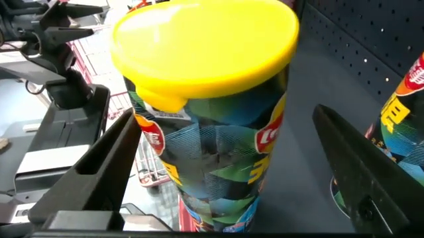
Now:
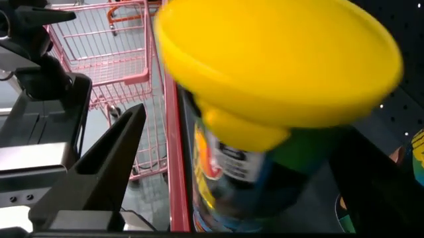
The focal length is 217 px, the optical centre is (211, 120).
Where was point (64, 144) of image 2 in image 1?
[87, 146]
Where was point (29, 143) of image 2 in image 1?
[58, 146]
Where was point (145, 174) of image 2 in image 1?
[163, 180]
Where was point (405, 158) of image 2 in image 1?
[376, 126]
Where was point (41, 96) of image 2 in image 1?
[67, 105]
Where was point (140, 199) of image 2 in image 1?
[160, 204]
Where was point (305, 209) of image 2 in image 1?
[300, 187]
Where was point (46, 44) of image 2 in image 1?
[70, 60]
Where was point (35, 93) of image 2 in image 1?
[62, 102]
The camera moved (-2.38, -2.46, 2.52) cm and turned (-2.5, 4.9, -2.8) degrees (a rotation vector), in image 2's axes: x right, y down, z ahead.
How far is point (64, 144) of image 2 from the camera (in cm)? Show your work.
Match in image 1: (87, 146)
Lens distortion: small
With the camera's turn undone = (87, 146) rotated by (2.5, -4.9, 2.8) degrees = (61, 131)
Shift in y = 131 - 144 = -13 px
Pixels from centre = 131 - 120 = 11 px
Depth = (focal length × move down - pixels from centre × move ahead) / shift = (217 × (-2.46) - 11 × 2.52) / (-13) = (-533.82 - 27.72) / (-13) = -561.54 / (-13) = 43.2 cm
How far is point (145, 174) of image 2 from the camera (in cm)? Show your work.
Match in image 1: (163, 180)
Lens distortion: small
With the camera's turn undone = (163, 180) rotated by (2.5, -4.9, 2.8) degrees = (141, 168)
Shift in y = 168 - 174 = -6 px, too small to triangulate
Depth ≈ 111.1 cm
